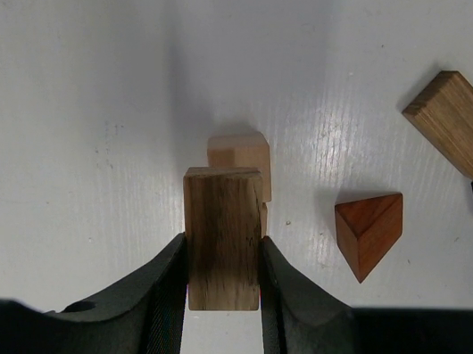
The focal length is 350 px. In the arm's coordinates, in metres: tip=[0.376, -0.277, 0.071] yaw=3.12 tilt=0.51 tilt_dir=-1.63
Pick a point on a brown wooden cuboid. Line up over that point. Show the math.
Brown wooden cuboid: at (222, 230)
Going straight down, the gripper lands at: (224, 242)
Offset right in the picture ~ 0.000 m
Offset up in the picture ~ 0.013 m
Picture right, in the arm's axes = (cos(yaw), sin(yaw)) = (cos(3.12), sin(3.12)) = (-1.000, 0.022)
Picture up, in the arm's axes = (-sin(yaw), cos(yaw)) = (-0.022, -1.000)
Move = offset right * picture right + offset up * picture up = 0.000 * (-1.000, 0.022) + 0.013 * (-0.022, -1.000) = (0.000, -0.013) m
Goal = tip + move = (0.376, -0.277) + (0.000, -0.013) = (0.376, -0.290) m
Distance to move = sqrt(0.000**2 + (-0.013)**2) = 0.013 m
Lined up before the move (within 0.02 m)? 0.013 < 0.02, so yes
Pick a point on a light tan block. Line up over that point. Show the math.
Light tan block: at (240, 155)
Going straight down, the gripper lands at: (224, 242)
Offset right in the picture ~ 0.006 m
Offset up in the picture ~ 0.032 m
Picture right, in the arm's axes = (cos(yaw), sin(yaw)) = (cos(3.12), sin(3.12)) = (-1.000, 0.022)
Picture up, in the arm's axes = (-sin(yaw), cos(yaw)) = (-0.022, -1.000)
Move = offset right * picture right + offset up * picture up = 0.006 * (-1.000, 0.022) + 0.032 * (-0.022, -1.000) = (-0.007, -0.032) m
Goal = tip + move = (0.376, -0.277) + (-0.007, -0.032) = (0.369, -0.309) m
Distance to move = sqrt((-0.007)**2 + (-0.032)**2) = 0.033 m
Lined up before the move (within 0.02 m)? 0.033 >= 0.02, so no
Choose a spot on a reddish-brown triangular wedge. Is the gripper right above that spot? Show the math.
Reddish-brown triangular wedge: at (369, 230)
Going straight down, the gripper lands at: (224, 242)
Offset right in the picture ~ 0.075 m
Offset up in the picture ~ -0.008 m (measured in the arm's xy plane; from this camera angle, the point appears above the landing spot)
Picture right, in the arm's axes = (cos(yaw), sin(yaw)) = (cos(3.12), sin(3.12)) = (-1.000, 0.022)
Picture up, in the arm's axes = (-sin(yaw), cos(yaw)) = (-0.022, -1.000)
Move = offset right * picture right + offset up * picture up = 0.075 * (-1.000, 0.022) + (-0.008) * (-0.022, -1.000) = (-0.075, 0.010) m
Goal = tip + move = (0.376, -0.277) + (-0.075, 0.010) = (0.301, -0.267) m
Distance to move = sqrt((-0.075)**2 + 0.010**2) = 0.076 m
Lined up (within 0.02 m)? 0.076 >= 0.02, so no
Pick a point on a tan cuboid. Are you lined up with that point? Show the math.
Tan cuboid: at (460, 124)
Going straight down, the gripper lands at: (224, 242)
Offset right in the picture ~ 0.122 m
Offset up in the picture ~ 0.044 m
Picture right, in the arm's axes = (cos(yaw), sin(yaw)) = (cos(3.12), sin(3.12)) = (-1.000, 0.022)
Picture up, in the arm's axes = (-sin(yaw), cos(yaw)) = (-0.022, -1.000)
Move = offset right * picture right + offset up * picture up = 0.122 * (-1.000, 0.022) + 0.044 * (-0.022, -1.000) = (-0.123, -0.041) m
Goal = tip + move = (0.376, -0.277) + (-0.123, -0.041) = (0.253, -0.318) m
Distance to move = sqrt((-0.123)**2 + (-0.041)**2) = 0.130 m
Lined up (within 0.02 m)? 0.130 >= 0.02, so no
